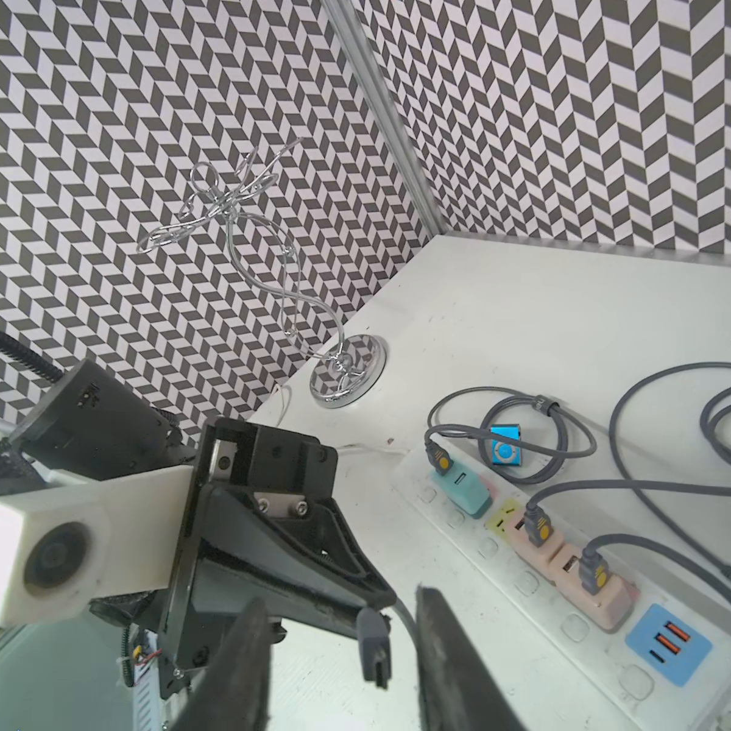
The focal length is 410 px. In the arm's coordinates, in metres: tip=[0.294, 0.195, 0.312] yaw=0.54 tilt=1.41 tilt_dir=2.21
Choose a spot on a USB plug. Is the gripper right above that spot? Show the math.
USB plug: at (372, 638)
Spot straight below the gripper: (387, 664)
Offset right in the picture ≈ -0.003 m
Offset up in the picture ≈ 0.005 m
Picture right, in the arm's axes = (cos(yaw), sin(yaw)) = (cos(0.54), sin(0.54)) = (0.858, 0.514)
Picture up, in the arm's axes = (-sin(yaw), cos(yaw)) = (-0.514, 0.858)
Move = offset right × picture right + offset up × picture up = -0.003 × (0.858, 0.514) + 0.005 × (-0.514, 0.858) = (-0.005, 0.003) m
Target = tip + move = (0.294, 0.195) + (-0.005, 0.003) = (0.289, 0.198) m
Length of the move = √((-0.005)² + 0.003²) = 0.006 m
Lined up (within 0.02 m)? 0.006 < 0.02, so yes
